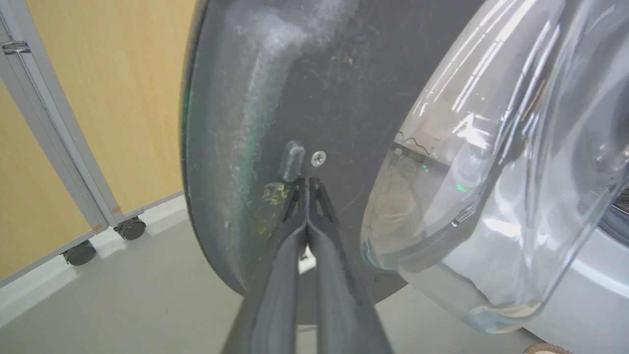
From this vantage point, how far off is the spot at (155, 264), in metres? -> approx. 0.64 metres
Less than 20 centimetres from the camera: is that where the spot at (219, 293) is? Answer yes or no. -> no
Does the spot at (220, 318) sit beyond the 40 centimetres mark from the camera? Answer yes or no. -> yes
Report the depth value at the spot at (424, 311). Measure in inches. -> approx. 22 inches
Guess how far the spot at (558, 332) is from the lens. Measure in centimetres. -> approx. 46 centimetres
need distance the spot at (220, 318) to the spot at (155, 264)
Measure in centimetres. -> approx. 26 centimetres
